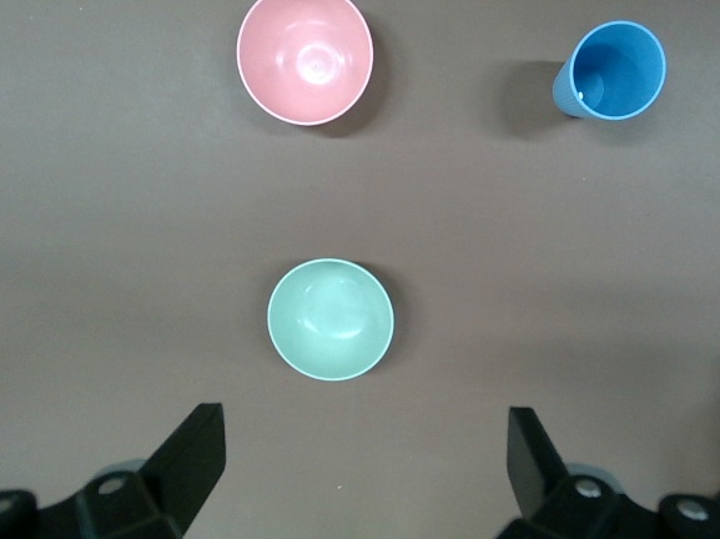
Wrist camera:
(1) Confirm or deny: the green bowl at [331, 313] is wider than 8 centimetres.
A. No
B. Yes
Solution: B
